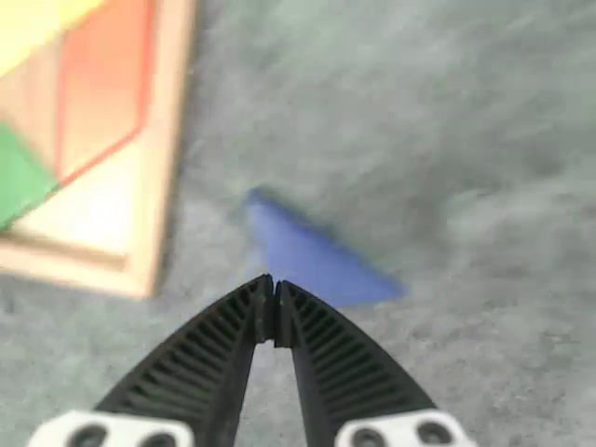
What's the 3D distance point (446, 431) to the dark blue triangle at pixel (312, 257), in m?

approx 0.091 m

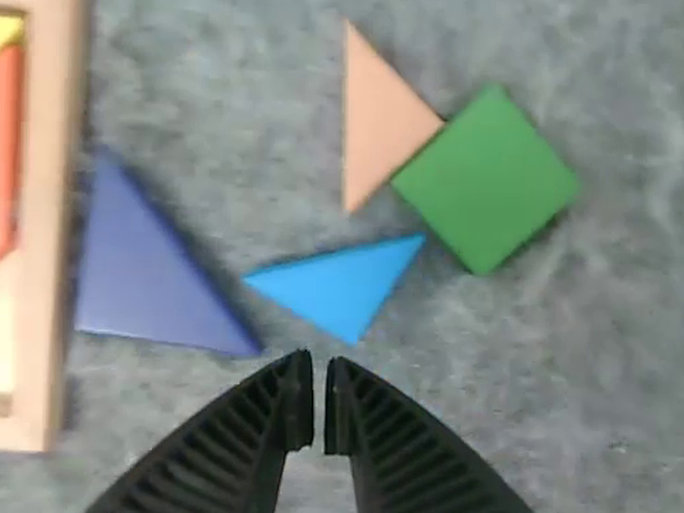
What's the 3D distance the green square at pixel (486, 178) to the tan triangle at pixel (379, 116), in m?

approx 0.031 m

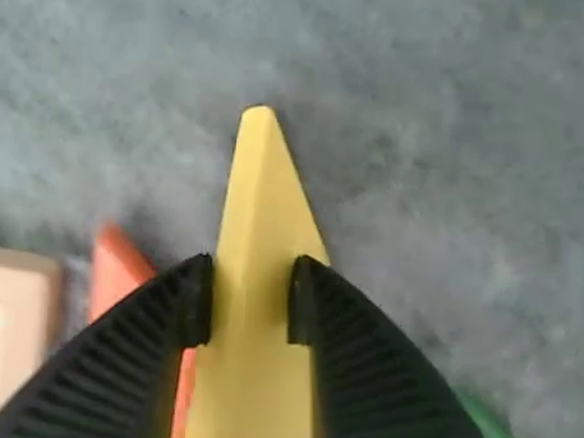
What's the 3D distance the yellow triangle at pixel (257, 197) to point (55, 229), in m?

approx 0.049 m

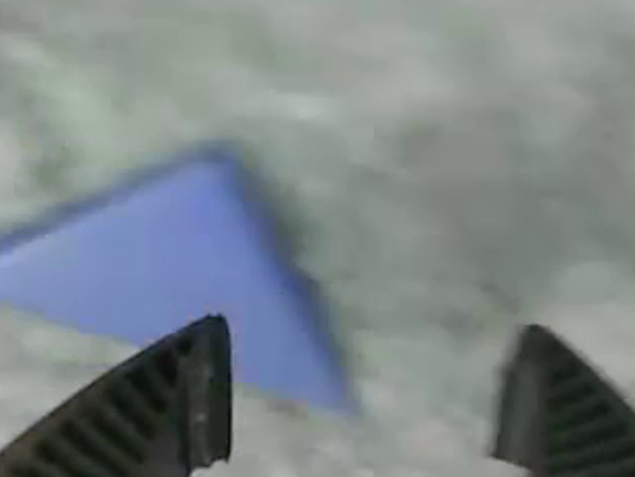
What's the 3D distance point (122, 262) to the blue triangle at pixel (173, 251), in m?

approx 0.009 m

